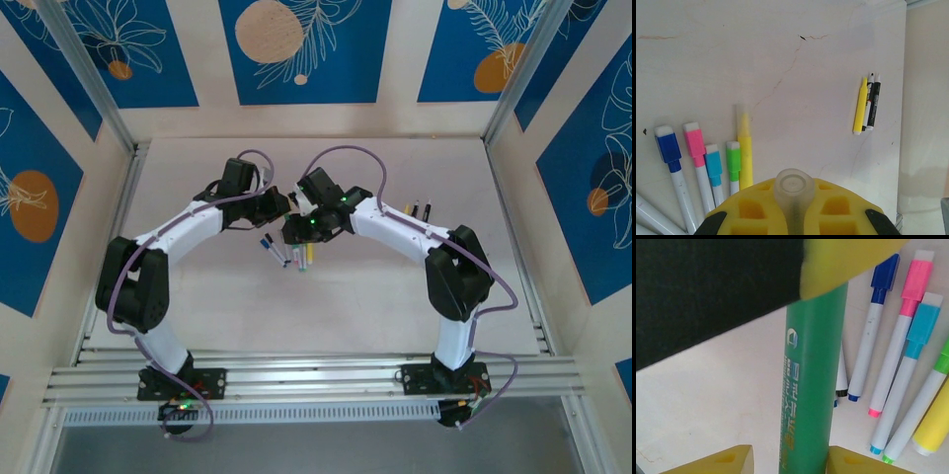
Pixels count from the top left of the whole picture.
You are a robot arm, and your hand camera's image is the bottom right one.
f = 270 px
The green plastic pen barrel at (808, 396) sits 3 cm from the gripper's fingertips.
